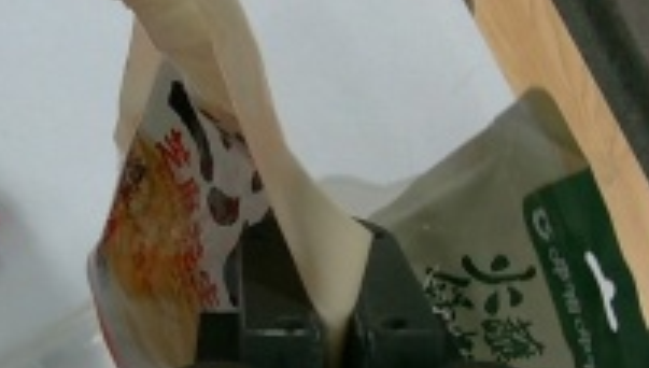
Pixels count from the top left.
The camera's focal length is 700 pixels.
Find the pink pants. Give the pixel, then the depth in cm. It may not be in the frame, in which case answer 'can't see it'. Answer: can't see it
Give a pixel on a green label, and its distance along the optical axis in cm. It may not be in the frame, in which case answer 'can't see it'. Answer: (553, 285), 25.0 cm
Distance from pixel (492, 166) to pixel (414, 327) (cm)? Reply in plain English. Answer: About 19.2 cm apart.
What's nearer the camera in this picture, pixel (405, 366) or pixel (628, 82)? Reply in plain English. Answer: It's pixel (405, 366).
